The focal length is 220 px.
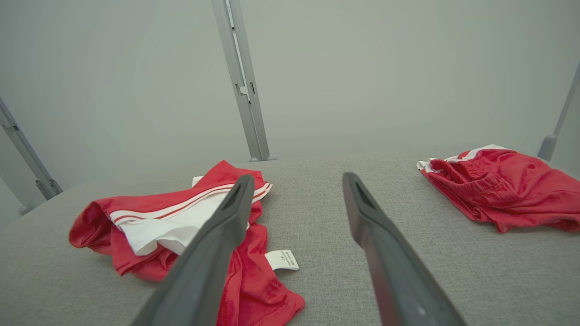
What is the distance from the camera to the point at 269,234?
280 mm

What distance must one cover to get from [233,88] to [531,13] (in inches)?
34.43

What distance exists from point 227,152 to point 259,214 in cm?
58.8

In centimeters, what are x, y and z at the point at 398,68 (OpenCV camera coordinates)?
(32.4, -27.9, 65.3)

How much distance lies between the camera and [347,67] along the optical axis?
666mm

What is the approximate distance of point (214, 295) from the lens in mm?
66

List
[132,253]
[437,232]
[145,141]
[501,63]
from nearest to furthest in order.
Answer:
[132,253], [437,232], [501,63], [145,141]

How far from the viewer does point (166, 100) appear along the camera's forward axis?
0.769 metres

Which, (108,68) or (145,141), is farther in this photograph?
(145,141)

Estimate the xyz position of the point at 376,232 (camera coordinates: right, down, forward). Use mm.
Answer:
(30, 24, 75)

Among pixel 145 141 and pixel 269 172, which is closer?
pixel 269 172

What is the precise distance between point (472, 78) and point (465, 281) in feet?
2.259

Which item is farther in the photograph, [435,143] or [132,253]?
[435,143]

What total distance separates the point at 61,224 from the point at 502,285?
2.036 ft

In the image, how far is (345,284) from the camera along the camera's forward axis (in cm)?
21.3

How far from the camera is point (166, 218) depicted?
267 millimetres

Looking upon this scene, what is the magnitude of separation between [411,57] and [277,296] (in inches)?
27.97

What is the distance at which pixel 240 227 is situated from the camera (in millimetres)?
86

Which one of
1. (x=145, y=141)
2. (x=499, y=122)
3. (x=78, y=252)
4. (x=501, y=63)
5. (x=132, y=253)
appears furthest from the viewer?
(x=145, y=141)

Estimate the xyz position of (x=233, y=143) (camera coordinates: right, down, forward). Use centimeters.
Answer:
(-20.6, -6.8, 81.8)

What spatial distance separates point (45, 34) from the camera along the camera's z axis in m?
0.700

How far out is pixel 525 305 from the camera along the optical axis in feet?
0.566

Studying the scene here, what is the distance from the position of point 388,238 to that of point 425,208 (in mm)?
260
